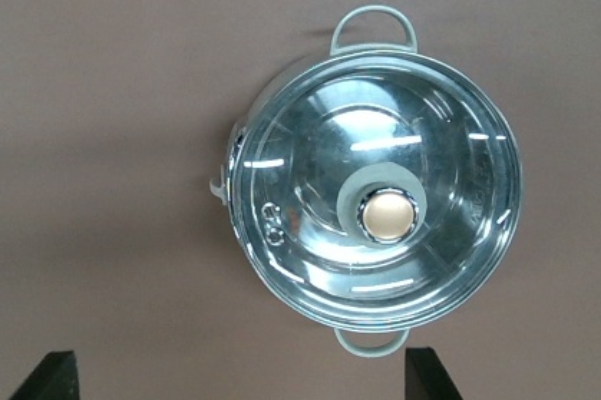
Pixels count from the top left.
Prompt: For the next grasp on the pot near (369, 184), shift left or shift right?
Response: Right.

Prompt: Moving forward 600mm along where it's aimed, does the hand stay short of the pot?
Response: Nope.

